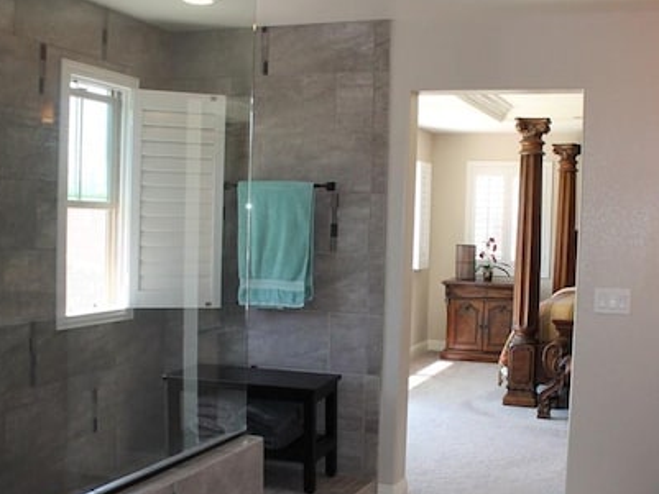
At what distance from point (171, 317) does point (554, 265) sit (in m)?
5.60

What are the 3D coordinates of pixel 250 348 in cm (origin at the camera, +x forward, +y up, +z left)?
(451, -54, 42)

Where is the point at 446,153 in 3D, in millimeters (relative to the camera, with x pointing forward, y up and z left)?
(9294, 1034, -1289)

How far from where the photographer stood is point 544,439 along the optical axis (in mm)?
5627

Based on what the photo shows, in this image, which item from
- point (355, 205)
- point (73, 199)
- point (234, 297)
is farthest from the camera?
point (355, 205)

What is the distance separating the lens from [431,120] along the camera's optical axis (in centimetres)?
811

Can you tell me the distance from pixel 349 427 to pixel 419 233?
4767 millimetres

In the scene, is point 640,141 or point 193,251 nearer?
point 193,251

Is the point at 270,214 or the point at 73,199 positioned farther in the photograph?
the point at 270,214

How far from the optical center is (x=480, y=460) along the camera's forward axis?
506 cm

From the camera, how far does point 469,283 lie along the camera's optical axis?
848 cm

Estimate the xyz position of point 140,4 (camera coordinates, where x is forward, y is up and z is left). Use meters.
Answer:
(2.92, 0.83, 0.65)

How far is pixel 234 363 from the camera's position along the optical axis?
3.36 m

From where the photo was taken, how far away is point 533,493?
4474 millimetres

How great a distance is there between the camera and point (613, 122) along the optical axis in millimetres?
3866

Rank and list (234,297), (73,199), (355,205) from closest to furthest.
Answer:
(73,199)
(234,297)
(355,205)

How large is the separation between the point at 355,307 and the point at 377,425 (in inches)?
24.0

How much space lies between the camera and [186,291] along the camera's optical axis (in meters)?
3.21

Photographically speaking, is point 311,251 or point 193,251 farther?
point 311,251

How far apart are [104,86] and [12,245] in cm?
66

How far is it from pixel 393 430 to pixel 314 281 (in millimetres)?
862

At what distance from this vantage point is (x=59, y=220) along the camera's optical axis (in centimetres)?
270

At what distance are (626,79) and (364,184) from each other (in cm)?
134
